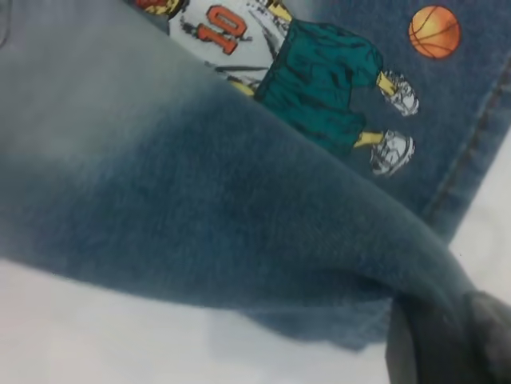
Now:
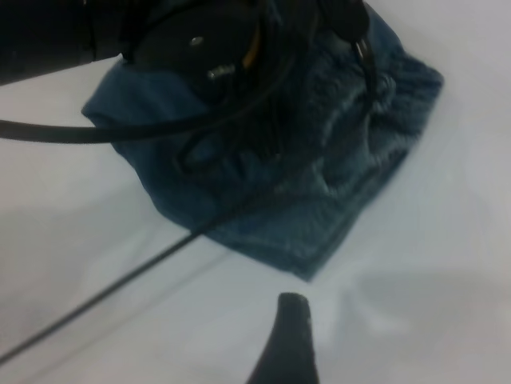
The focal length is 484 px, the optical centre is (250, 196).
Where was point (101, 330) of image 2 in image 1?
out of view
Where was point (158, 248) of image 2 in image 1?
out of view
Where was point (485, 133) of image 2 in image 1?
out of view
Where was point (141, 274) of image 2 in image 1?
out of view
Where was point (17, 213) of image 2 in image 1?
out of view
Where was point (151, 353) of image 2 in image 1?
out of view
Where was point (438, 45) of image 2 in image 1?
out of view
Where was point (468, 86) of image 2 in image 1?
out of view
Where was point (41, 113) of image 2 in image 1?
out of view
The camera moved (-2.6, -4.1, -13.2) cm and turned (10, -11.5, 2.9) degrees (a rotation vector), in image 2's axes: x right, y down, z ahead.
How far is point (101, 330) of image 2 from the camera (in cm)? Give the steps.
In image 1: out of view, so can't triangulate
Estimated depth ≈ 43.1 cm
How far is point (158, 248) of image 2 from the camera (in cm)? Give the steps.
In image 1: out of view, so can't triangulate
Estimated depth ≈ 43.9 cm
